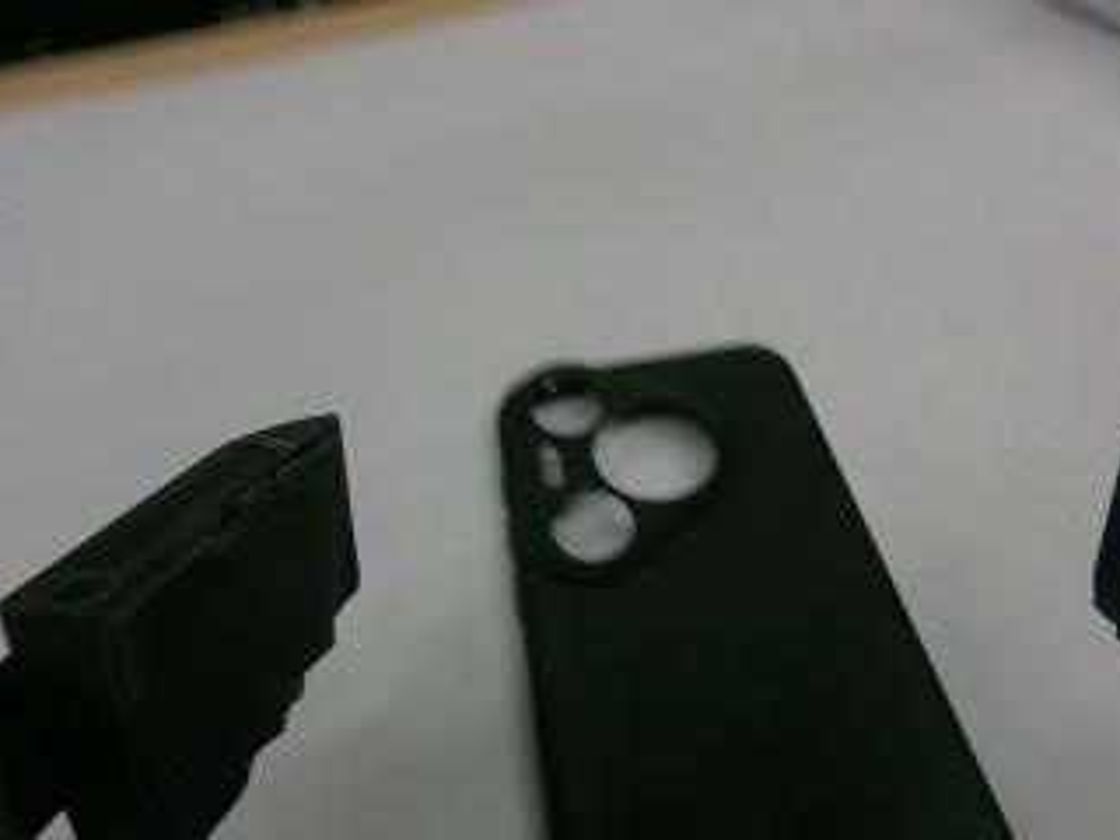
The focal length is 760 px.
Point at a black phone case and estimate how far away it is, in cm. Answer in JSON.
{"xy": [719, 614], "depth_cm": 15.3}
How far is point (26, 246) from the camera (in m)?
0.25
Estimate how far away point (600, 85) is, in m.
0.32
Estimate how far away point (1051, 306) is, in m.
0.23
